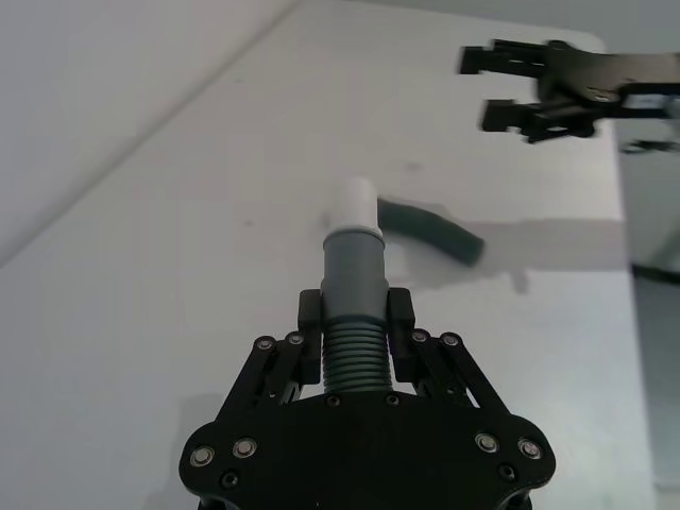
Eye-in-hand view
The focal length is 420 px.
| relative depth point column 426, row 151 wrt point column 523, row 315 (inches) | 5.7 |
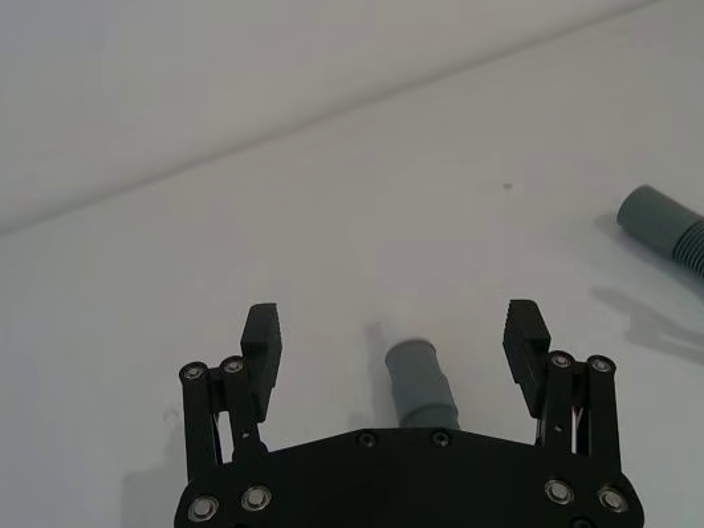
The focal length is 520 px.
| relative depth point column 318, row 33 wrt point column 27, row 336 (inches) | 4.0 |
